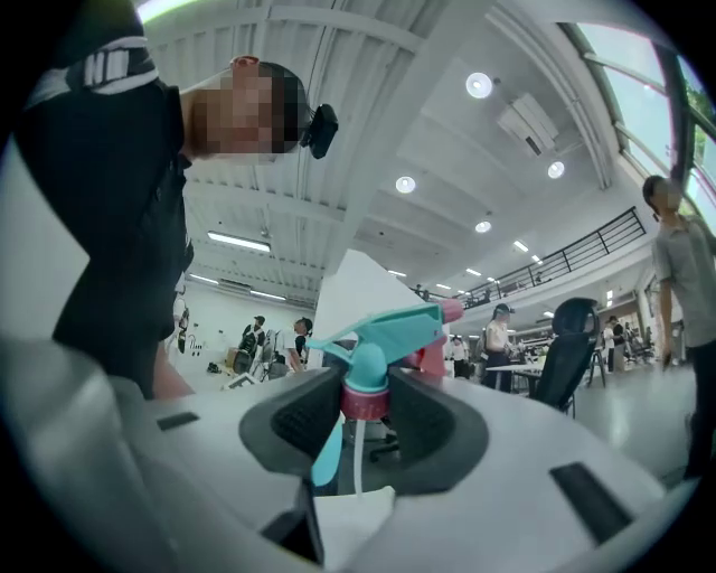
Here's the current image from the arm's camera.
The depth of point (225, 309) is 469 centimeters.
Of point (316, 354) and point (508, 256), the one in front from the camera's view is point (316, 354).
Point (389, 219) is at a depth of 592 centimeters.
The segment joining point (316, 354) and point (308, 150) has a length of 300 centimeters.
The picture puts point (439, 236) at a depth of 641 centimeters.
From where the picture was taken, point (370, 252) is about 744 centimeters away.
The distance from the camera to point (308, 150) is 139 centimeters.
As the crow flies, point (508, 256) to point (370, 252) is 604 centimeters.
